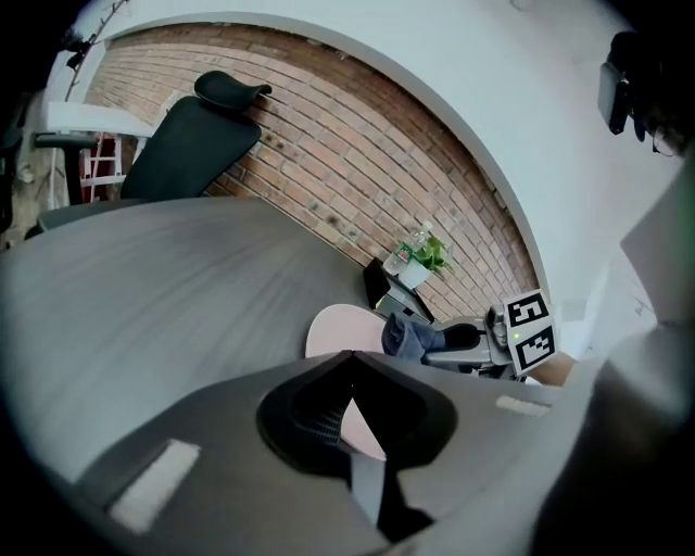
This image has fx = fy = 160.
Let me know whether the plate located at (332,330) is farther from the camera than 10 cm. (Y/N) Y
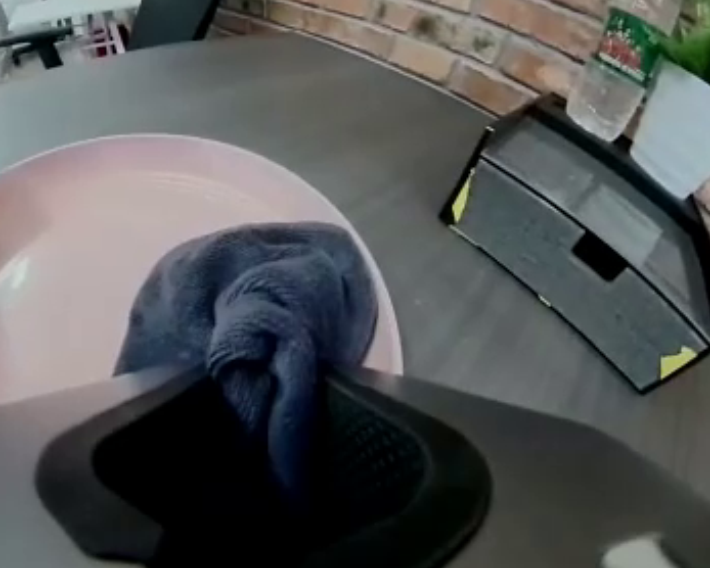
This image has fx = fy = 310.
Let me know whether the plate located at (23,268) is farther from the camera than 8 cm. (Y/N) Y
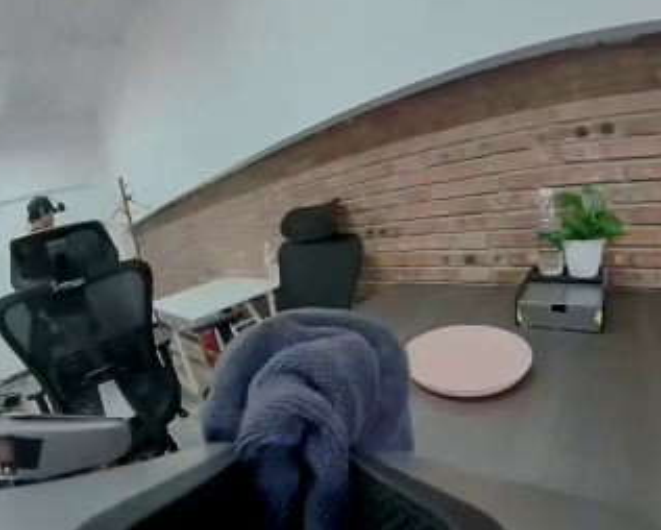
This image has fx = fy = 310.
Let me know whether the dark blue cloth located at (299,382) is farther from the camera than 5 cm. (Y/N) Y
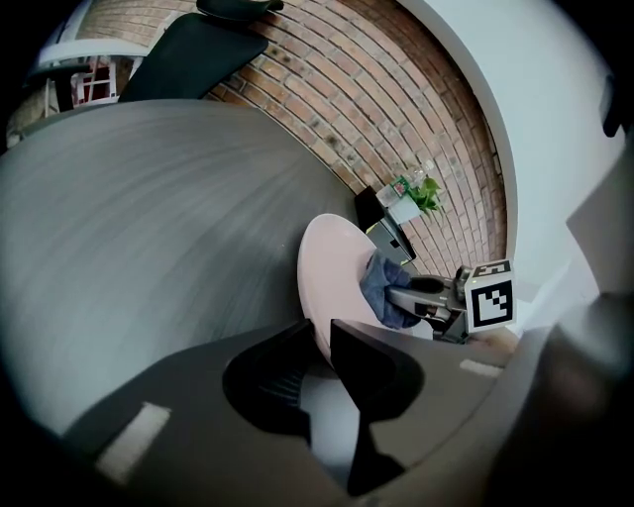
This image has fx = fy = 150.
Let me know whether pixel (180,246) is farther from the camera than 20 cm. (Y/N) N
